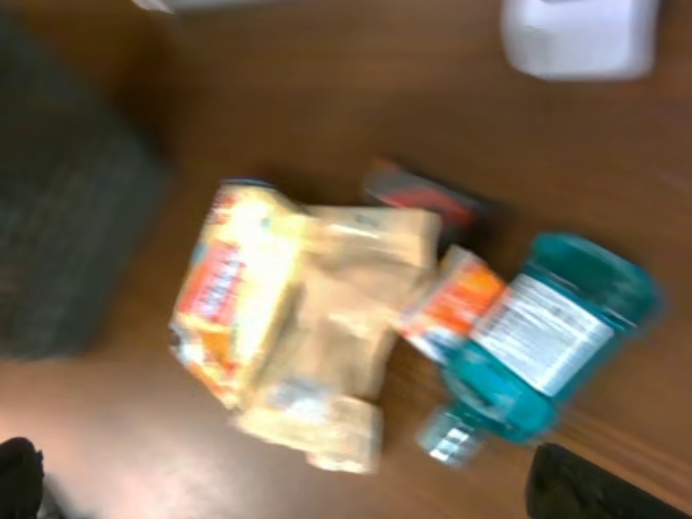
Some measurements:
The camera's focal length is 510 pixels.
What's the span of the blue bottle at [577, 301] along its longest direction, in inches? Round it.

About 7 inches

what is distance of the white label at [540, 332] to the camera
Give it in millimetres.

About 327 millimetres

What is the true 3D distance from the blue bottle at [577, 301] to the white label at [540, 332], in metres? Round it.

About 0.03 metres

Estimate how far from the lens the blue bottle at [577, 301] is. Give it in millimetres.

About 320 millimetres

